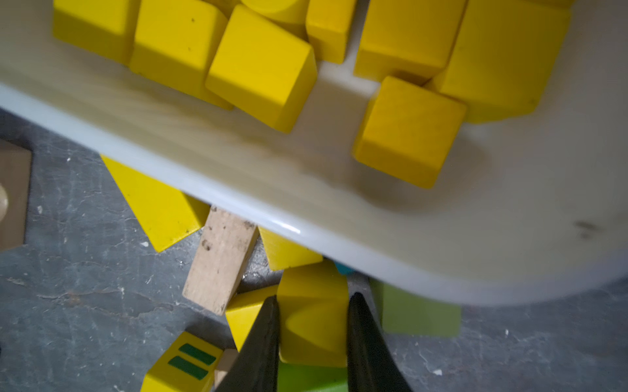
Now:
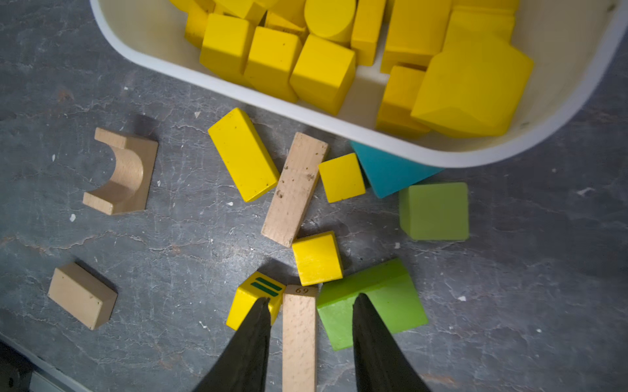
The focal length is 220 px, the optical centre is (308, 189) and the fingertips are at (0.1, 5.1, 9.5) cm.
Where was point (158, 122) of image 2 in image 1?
[27, 122]
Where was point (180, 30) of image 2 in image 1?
out of view
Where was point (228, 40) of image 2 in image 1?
[100, 5]
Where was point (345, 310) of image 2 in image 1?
out of view
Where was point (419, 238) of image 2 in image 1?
[392, 331]
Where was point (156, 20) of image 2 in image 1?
out of view
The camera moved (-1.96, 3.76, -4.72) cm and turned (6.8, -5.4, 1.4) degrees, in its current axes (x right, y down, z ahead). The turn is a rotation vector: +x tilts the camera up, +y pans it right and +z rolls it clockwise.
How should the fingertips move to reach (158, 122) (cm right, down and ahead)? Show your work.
In image 1: (27, 122)
Lens distortion: small
Corrected for the turn = (27, 122) rotated by (-6.8, 5.4, -1.4) degrees = (81, 161)
Disparity in x = 81 − 158 = -77 px
Pixels from centre = 81 − 308 = -227 px
Depth = (focal length × move right − pixels from centre × move ahead) / disparity = (220 × (-1.96) − (-227) × (-4.72)) / (-77) = (-431.2 − 1071.44) / (-77) = -1502.64 / (-77) = 19.5 cm
Right of the camera ≈ -13.3 cm
Down from the camera ≈ -5.5 cm
From the fingertips = (right, down, depth) − fingertips = (-13.3, -5.5, 19.5) − (0.1, 5.1, 9.5) = (-13.4, -10.6, 10.0) cm
Between the fingers? no
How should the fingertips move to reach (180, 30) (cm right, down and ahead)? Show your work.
In image 1: out of view, so can't triangulate
Depth ≈ 16.6 cm
Right of the camera ≈ -9.7 cm
Down from the camera ≈ -11.2 cm
From the fingertips = (right, down, depth) − fingertips = (-9.7, -11.2, 16.6) − (0.1, 5.1, 9.5) = (-9.8, -16.3, 7.1) cm
Between the fingers? no
